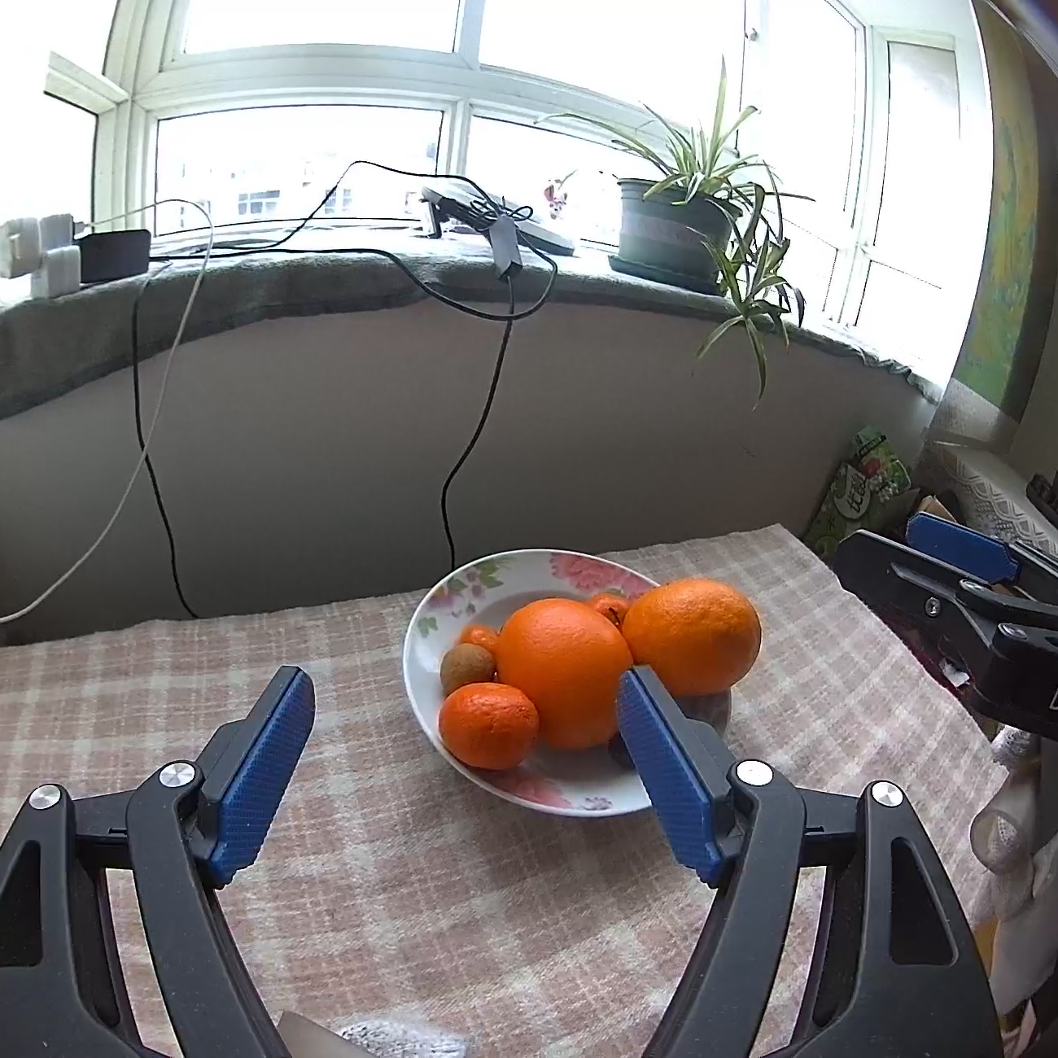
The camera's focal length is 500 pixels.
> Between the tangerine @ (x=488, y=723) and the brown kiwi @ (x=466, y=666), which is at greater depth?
brown kiwi
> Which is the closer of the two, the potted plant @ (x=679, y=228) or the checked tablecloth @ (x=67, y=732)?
checked tablecloth
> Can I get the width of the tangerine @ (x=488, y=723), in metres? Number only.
0.040
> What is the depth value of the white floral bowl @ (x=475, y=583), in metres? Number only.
0.299
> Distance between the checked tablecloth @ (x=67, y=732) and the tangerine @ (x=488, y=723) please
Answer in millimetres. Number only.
236
